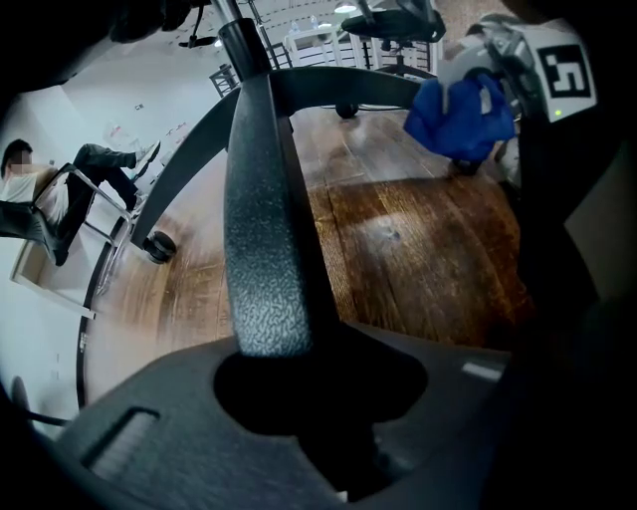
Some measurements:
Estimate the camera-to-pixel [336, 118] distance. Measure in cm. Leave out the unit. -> 37.1
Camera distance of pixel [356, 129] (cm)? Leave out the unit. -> 29.7
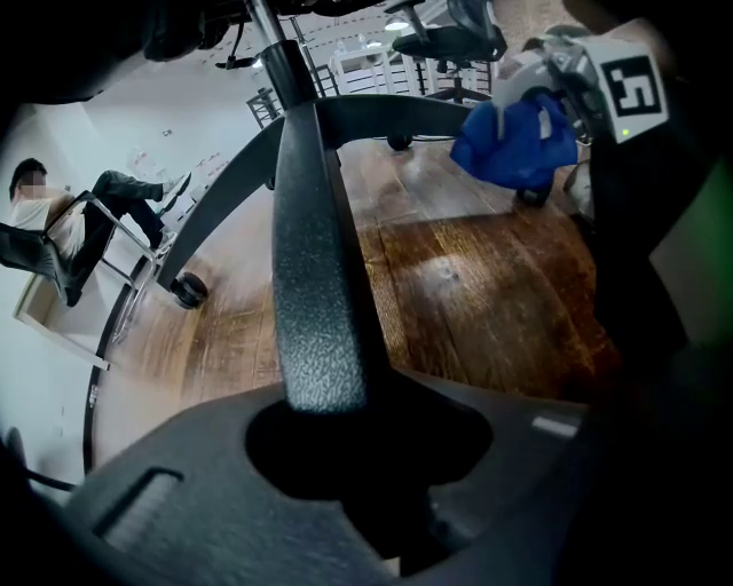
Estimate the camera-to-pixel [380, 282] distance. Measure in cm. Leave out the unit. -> 17.8
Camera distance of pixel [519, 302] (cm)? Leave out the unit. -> 12.6
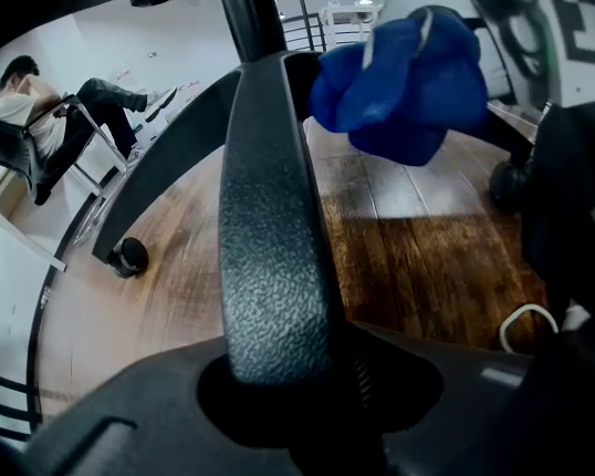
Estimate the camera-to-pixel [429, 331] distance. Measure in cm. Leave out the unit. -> 10.6
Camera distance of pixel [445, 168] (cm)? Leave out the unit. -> 20.1
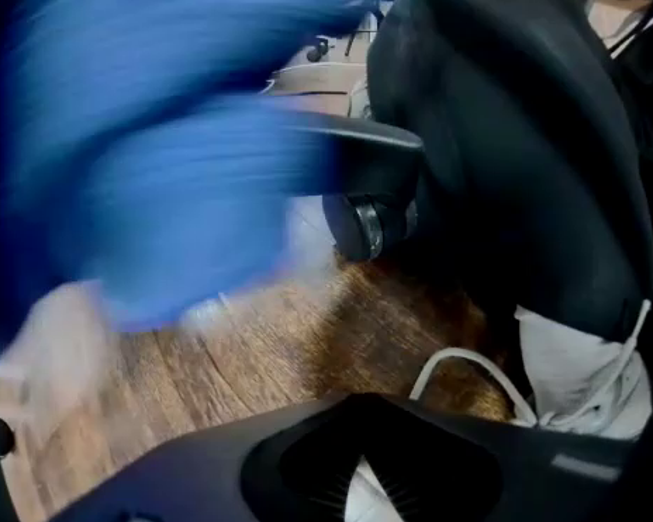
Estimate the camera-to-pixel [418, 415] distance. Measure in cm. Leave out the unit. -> 5.1
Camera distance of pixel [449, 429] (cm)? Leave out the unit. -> 3.8
